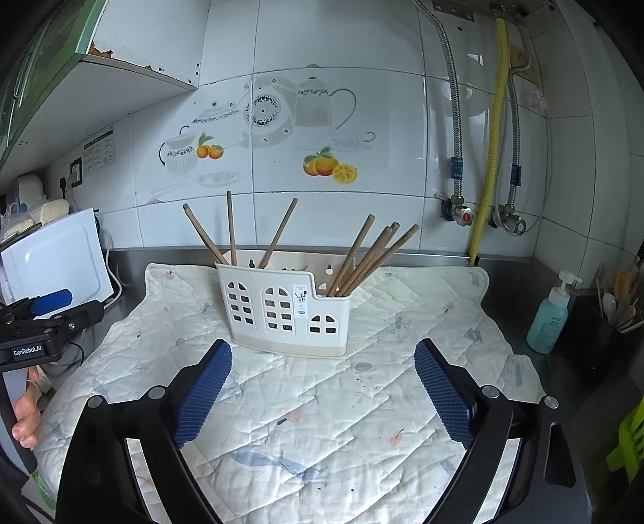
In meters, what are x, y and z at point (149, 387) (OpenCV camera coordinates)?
(-0.252, 0.166, 0.272)

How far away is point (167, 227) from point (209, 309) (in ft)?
0.75

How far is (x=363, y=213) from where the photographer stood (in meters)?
0.46

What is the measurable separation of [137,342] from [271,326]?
275 mm

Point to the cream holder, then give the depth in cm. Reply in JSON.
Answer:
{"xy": [288, 310], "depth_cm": 33.4}

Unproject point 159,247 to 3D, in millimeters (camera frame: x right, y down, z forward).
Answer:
(-399, -66, 518)

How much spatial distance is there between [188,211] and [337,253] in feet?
0.92

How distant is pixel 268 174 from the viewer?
439mm

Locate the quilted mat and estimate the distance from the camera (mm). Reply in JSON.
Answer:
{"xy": [306, 419], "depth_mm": 258}

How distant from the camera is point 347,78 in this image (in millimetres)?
349

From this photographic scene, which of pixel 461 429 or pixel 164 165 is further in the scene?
pixel 164 165

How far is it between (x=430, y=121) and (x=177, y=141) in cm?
51.6

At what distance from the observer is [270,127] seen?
40.0 cm

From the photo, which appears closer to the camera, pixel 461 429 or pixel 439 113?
pixel 461 429

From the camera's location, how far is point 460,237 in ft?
1.49

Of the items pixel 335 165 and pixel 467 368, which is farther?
pixel 335 165

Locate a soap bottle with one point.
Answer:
(549, 318)

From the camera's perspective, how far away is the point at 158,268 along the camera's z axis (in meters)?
0.50

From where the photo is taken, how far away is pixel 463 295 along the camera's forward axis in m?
0.47

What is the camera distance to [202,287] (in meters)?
0.50
